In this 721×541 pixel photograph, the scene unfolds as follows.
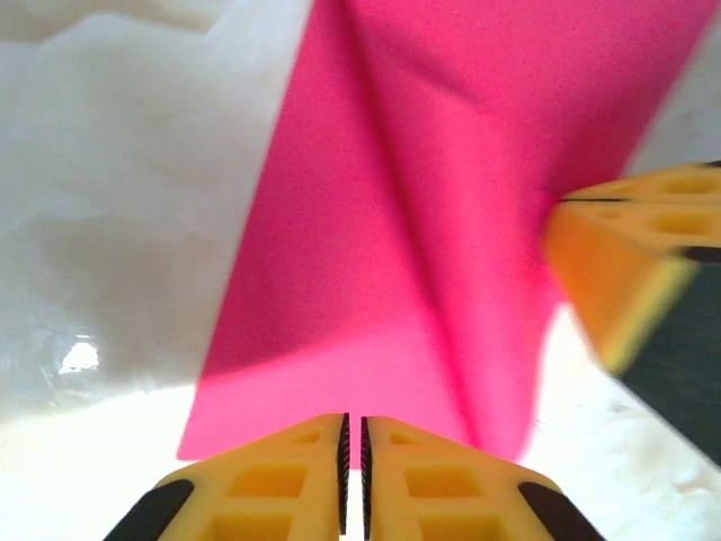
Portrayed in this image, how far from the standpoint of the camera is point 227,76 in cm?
8.3

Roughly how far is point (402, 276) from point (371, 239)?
1.4 cm

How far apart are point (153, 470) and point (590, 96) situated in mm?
145

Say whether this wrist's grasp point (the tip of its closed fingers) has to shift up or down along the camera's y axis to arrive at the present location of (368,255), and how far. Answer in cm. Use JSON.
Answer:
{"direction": "up", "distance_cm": 3.9}

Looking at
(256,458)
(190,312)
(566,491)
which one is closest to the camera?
(256,458)

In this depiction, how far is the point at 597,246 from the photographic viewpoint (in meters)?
0.099

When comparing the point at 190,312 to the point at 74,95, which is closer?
the point at 74,95

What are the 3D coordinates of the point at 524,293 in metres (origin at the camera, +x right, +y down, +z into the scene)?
(0.049, 0.006, 0.128)

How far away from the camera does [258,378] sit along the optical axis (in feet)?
0.358

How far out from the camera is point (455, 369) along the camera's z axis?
0.131 meters

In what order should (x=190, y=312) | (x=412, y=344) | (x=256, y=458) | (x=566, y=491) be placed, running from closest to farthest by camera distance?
(x=256, y=458) < (x=190, y=312) < (x=412, y=344) < (x=566, y=491)

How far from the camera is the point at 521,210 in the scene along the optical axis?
118 millimetres

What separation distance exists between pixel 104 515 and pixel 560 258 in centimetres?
13.2

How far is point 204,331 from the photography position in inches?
3.93

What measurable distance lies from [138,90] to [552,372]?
14.2cm

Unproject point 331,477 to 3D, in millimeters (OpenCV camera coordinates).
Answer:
(-3, 30, 66)

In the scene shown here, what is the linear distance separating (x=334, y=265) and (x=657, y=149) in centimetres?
10.1

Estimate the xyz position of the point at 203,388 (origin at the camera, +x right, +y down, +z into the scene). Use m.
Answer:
(-0.036, 0.027, 0.105)

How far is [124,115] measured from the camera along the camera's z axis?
79mm

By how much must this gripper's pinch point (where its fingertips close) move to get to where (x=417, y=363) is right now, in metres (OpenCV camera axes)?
(0.017, -0.009, 0.031)

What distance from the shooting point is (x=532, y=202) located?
11.8cm

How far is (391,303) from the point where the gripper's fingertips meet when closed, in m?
0.035

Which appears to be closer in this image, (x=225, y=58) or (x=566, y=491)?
(x=225, y=58)

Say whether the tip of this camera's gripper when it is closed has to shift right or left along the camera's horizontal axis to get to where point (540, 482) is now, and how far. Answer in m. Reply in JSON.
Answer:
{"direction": "right", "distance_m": 0.026}

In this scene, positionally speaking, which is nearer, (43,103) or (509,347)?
(43,103)

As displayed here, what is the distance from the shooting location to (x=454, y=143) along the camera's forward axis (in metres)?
0.104

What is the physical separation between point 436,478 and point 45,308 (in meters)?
0.080
